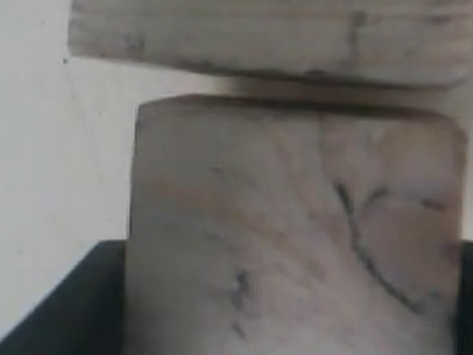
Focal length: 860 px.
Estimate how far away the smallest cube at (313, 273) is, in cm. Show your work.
True span: about 3.7 cm
Endpoints: (127, 260), (457, 284)
Apparent span = sqrt((457 - 127)^2 + (284 - 260)^2) = 331 px
Distance from the camera = focal length * true span / apparent span = 860 * 3.7 / 331 = 9.6 cm
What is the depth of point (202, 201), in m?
0.097
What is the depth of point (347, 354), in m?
0.094
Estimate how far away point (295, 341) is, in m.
0.095
